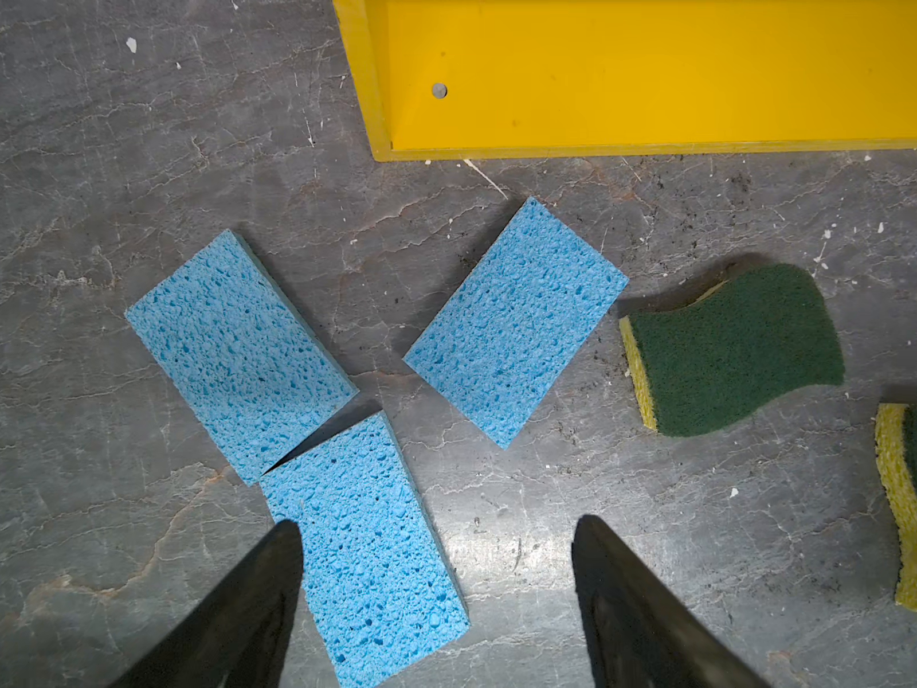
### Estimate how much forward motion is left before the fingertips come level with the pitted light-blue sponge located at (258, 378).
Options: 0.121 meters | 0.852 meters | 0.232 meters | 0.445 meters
0.121 meters

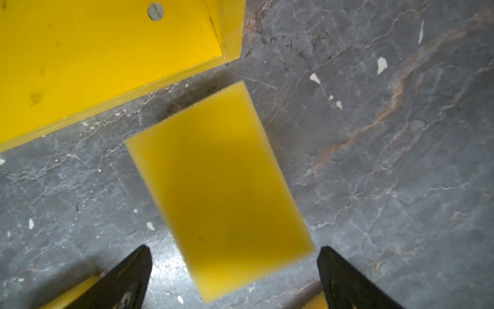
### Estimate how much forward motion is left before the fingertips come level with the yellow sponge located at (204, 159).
0.018 meters

